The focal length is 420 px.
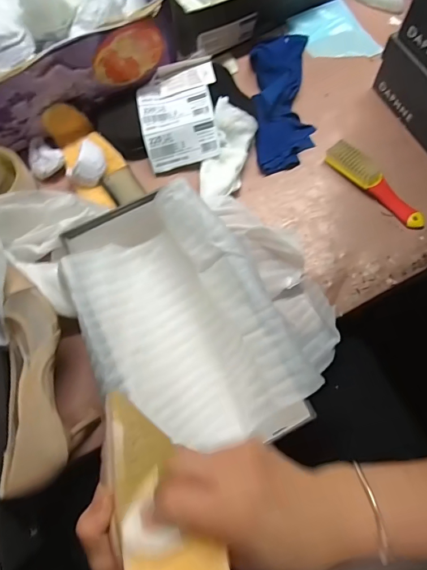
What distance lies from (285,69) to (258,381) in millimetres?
452

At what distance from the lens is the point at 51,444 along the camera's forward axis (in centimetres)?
42.5

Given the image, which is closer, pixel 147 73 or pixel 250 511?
pixel 250 511

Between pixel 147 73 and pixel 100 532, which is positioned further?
pixel 147 73

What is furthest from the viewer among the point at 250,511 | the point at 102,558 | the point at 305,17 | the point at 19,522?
the point at 305,17

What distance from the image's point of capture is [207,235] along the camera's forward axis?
0.465 metres

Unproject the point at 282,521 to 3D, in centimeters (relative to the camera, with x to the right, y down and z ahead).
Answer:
(4.0, 13.6, 25.3)

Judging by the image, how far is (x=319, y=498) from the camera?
0.272m

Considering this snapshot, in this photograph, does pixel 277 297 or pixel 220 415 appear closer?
pixel 220 415

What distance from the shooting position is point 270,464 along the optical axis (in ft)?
0.922

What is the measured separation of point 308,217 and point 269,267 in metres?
0.099

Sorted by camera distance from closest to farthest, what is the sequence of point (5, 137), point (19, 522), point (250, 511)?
point (250, 511), point (19, 522), point (5, 137)

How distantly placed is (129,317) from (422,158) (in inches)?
17.81

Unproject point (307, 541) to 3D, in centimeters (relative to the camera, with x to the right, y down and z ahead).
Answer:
(5.4, 14.6, 25.2)

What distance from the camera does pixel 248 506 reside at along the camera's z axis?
0.253 m

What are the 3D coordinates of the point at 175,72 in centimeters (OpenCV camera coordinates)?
(-5.6, -31.1, 59.9)

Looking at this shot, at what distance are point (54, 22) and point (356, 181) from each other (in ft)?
1.548

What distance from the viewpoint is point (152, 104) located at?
1.928 feet

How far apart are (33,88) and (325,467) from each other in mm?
527

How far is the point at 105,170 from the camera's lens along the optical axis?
22.59 inches

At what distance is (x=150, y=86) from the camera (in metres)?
0.598

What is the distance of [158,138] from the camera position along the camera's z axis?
573 millimetres

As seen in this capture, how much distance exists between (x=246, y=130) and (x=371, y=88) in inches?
8.44
